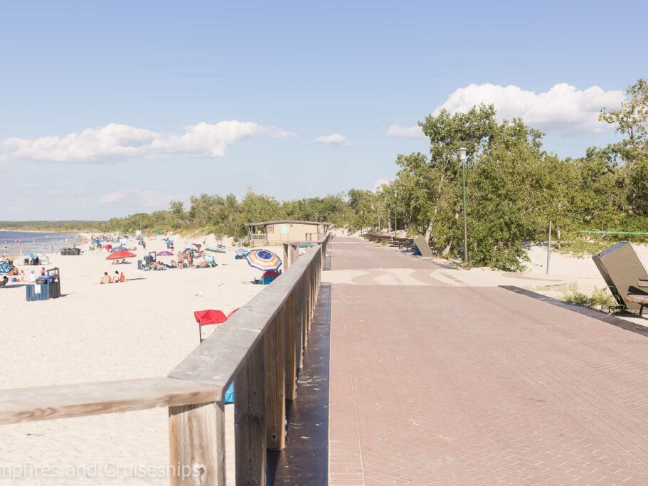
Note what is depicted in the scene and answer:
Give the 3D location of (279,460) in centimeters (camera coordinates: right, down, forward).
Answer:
(-29, 143, 370)

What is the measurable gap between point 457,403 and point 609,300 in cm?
971

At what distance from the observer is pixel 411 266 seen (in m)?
26.4

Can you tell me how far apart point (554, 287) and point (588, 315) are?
6135 millimetres

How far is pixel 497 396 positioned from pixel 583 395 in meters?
0.99

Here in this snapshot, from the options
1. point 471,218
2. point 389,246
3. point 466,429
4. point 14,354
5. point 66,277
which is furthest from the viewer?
point 389,246

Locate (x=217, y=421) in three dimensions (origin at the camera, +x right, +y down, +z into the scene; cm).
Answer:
(-32, 54, 169)

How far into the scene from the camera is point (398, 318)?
37.4ft

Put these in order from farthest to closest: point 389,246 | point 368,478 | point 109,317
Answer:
1. point 389,246
2. point 109,317
3. point 368,478

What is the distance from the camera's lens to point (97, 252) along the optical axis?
254 ft

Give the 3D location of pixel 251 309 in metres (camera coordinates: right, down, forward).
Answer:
(-0.40, 0.36, 3.07)

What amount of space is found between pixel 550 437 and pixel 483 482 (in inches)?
50.1

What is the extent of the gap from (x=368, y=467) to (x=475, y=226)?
24300 mm

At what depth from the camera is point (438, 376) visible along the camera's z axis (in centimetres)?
692

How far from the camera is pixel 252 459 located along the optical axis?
255cm

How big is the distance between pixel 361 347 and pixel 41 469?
15.5 feet

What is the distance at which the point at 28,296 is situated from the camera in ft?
83.8

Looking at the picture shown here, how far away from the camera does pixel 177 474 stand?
169 cm

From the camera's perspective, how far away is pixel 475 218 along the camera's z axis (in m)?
29.1

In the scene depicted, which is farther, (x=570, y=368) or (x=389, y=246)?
(x=389, y=246)

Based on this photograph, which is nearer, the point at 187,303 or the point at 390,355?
the point at 390,355

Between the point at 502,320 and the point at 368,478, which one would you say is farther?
the point at 502,320

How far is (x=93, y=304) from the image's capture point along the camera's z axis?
2387 centimetres
